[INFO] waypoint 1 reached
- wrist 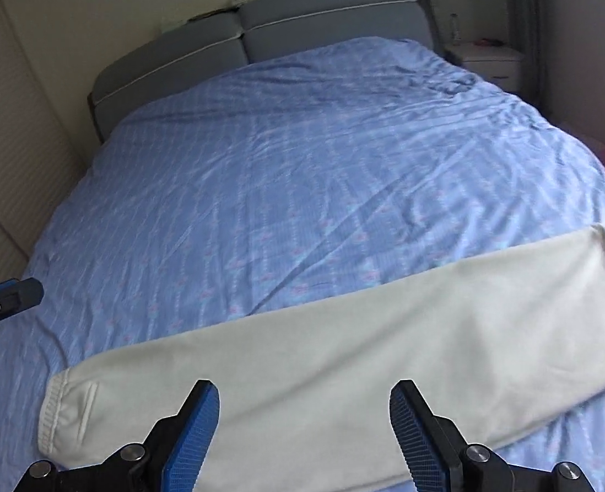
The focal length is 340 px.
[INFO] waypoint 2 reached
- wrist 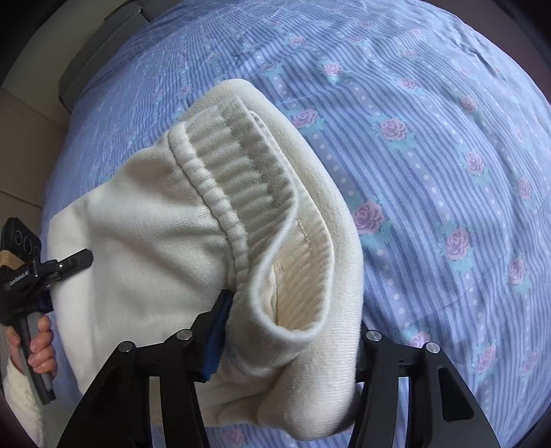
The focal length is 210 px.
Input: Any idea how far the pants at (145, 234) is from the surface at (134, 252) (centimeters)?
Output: 2.0
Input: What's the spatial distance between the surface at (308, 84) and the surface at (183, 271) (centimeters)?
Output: 17.6
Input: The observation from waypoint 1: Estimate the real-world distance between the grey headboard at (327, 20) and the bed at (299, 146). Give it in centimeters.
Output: 102.9
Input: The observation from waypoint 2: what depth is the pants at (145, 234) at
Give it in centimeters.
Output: 11.2
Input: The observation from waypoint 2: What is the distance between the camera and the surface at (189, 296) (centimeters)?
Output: 10.8
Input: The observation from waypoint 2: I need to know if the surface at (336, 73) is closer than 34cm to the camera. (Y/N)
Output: Y.
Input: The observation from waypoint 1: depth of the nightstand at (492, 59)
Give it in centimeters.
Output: 143.9
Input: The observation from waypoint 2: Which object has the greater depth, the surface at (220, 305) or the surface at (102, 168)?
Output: surface at (102, 168)
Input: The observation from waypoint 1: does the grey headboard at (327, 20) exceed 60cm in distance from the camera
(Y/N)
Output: Y.
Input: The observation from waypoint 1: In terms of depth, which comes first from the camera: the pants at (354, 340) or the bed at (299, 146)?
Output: pants
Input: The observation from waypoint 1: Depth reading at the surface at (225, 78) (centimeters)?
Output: 133.7
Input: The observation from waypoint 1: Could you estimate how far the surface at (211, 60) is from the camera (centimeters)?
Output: 146.8
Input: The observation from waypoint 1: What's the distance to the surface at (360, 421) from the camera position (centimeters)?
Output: 33.0
